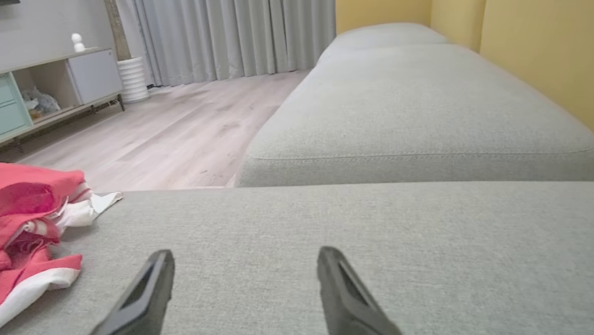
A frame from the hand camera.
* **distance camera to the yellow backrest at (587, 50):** 2 ft.
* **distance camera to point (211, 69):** 13 ft.
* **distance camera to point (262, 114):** 7 ft.
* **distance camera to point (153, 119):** 8 ft.
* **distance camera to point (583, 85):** 2 ft.
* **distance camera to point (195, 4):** 12 ft.
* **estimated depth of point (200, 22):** 12 ft.
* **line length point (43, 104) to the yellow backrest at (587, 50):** 9 ft.
